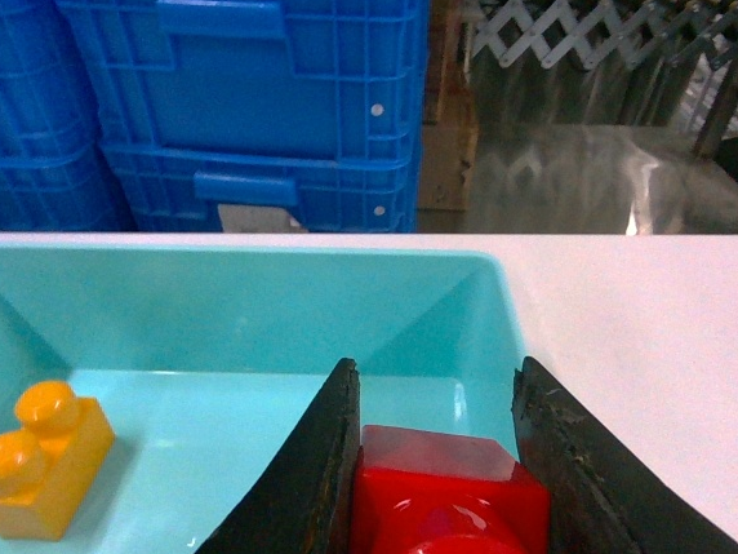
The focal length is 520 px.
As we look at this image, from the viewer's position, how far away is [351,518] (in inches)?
3.02

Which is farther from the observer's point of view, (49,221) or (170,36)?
(49,221)

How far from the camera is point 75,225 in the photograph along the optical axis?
54.2 centimetres

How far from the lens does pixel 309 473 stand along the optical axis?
0.071 meters

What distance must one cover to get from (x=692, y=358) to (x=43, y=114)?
57.5cm

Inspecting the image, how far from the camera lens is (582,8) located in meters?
1.229

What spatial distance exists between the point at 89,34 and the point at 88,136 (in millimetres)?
101

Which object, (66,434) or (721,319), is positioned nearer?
(66,434)

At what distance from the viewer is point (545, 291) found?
42.3 cm

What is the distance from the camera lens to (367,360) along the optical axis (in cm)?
33.7

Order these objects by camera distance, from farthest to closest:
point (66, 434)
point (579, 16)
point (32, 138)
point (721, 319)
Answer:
1. point (579, 16)
2. point (32, 138)
3. point (721, 319)
4. point (66, 434)

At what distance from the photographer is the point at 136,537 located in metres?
0.265

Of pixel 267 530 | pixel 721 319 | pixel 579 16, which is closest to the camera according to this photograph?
pixel 267 530

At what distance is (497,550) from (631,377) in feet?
1.100

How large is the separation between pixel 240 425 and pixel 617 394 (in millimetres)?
246

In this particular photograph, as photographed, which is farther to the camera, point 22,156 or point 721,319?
point 22,156

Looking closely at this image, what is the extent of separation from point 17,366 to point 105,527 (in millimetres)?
130

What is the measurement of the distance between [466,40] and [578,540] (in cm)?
129.9

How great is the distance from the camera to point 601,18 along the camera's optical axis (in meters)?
1.233

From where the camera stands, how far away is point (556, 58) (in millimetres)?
1282

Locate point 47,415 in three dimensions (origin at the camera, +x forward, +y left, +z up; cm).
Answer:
(25.8, 15.8, -6.8)

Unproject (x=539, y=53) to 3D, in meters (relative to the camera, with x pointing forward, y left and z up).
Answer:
(1.271, -0.424, 0.555)

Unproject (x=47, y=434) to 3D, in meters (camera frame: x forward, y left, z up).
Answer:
(0.259, 0.159, -0.078)
